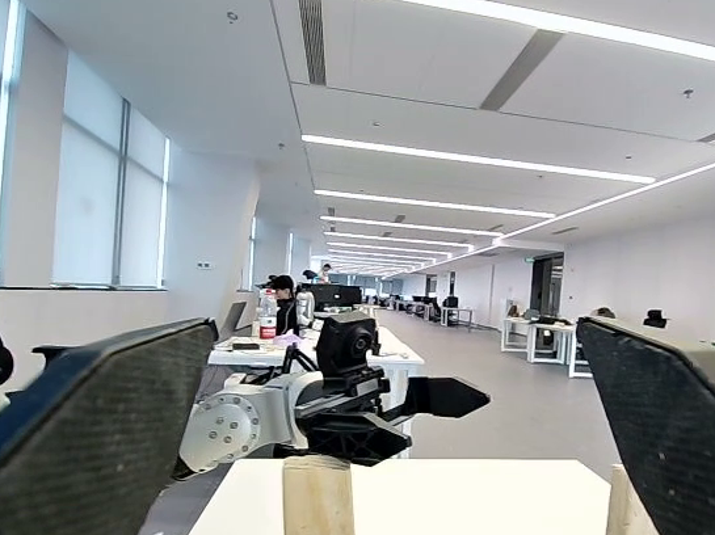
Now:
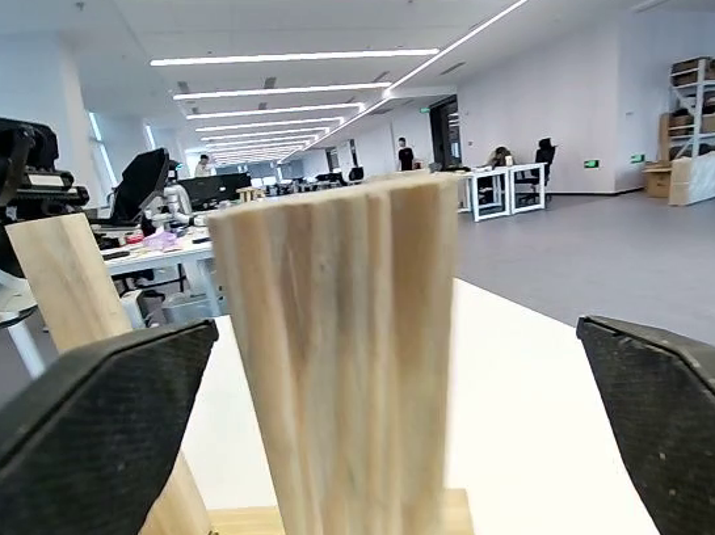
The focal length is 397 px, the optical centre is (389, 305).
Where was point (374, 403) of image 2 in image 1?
out of view
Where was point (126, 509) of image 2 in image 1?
on the gripper
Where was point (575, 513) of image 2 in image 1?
out of view
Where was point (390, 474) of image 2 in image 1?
out of view
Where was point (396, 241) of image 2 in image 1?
out of view
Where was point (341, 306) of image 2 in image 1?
out of view
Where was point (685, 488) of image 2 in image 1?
on the gripper
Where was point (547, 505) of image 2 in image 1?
out of view
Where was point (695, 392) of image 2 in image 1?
on the gripper
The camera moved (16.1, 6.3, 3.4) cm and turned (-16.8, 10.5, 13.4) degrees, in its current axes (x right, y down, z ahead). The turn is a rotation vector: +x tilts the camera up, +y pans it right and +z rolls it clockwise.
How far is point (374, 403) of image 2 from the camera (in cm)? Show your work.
Same point in image 1: out of view, so can't triangulate
Depth ≈ 8.8 cm
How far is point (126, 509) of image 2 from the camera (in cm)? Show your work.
Same point in image 1: it moves with the camera, so can't triangulate
Depth ≈ 6.5 cm
